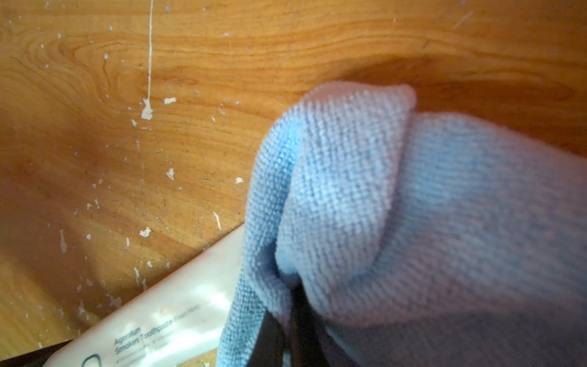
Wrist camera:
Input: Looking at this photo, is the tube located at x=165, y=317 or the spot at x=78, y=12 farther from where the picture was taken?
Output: the spot at x=78, y=12
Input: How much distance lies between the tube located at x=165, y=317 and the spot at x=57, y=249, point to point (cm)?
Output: 14.6 cm
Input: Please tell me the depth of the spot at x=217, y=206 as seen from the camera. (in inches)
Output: 4.7 in
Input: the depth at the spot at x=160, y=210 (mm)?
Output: 136 mm
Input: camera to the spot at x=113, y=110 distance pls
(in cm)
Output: 14.9 cm
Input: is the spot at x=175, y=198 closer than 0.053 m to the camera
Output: no
